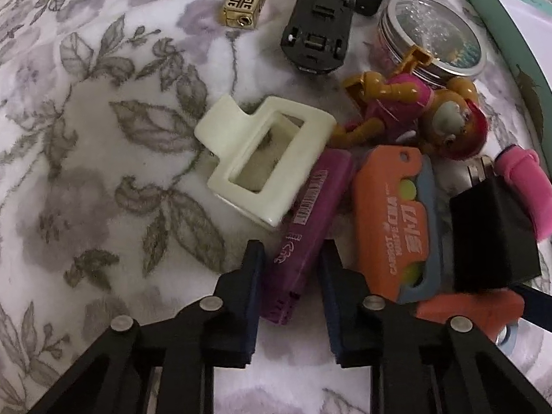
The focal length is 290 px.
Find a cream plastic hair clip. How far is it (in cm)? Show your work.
Position in the image: (248, 142)
Edge pixels: (203, 116), (307, 176)
Apparent size = √((307 − 203)² + (176 − 116)²) = 120 px
True size ≈ 4.7 cm
Distance = focal length × true size ÷ apparent size = 290 × 4.7 ÷ 120 = 11.4 cm
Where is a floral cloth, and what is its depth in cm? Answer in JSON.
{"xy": [64, 209], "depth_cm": 12.3}
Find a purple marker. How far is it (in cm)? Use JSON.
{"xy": [308, 221], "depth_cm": 11.5}
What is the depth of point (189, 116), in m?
0.143
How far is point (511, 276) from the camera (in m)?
0.089
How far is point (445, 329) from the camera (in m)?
0.066
